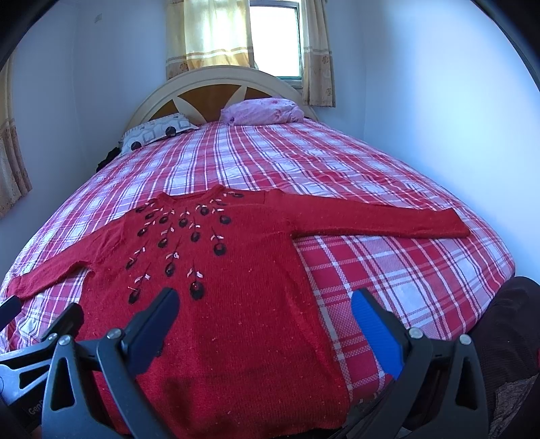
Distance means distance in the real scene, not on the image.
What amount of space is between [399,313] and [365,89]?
2.13 meters

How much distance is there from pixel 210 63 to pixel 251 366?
1830mm

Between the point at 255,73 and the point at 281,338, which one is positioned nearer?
the point at 281,338

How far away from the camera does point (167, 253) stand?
267 mm

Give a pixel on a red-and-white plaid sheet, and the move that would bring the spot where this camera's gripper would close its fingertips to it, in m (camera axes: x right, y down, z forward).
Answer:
(387, 269), offset (0.158, 0.011, 0.099)

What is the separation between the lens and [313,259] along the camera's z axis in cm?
25.5

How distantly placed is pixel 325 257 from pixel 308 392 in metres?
0.17

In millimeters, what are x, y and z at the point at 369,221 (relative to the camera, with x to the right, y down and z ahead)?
(169, -18, 301)

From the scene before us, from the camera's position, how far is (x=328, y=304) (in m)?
0.20

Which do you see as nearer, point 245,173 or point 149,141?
point 245,173

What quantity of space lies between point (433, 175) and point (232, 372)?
5.404ft

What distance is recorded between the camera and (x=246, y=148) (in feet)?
2.31

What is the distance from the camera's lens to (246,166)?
0.54 metres

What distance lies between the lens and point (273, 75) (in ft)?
4.61

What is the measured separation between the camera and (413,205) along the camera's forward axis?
1.189 feet

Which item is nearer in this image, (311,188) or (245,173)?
(311,188)

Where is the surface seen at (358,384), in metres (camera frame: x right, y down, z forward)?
(0.083, 0.133, 0.132)

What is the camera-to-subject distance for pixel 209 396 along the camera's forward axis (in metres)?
0.13
